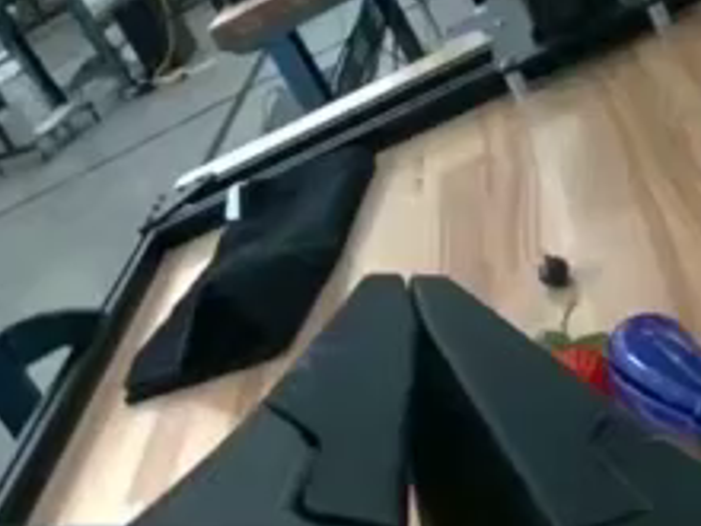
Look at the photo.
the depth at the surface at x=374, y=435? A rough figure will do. Around 7 cm.
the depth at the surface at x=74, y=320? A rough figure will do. Around 70 cm.
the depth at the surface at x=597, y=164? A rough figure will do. Around 57 cm.
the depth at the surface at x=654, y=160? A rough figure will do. Around 54 cm.
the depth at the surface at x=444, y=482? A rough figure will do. Around 9 cm.
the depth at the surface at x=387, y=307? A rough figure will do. Around 10 cm.
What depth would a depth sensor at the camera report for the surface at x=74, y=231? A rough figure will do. Around 432 cm.
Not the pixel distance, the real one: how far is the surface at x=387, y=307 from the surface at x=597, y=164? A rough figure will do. Around 50 cm.
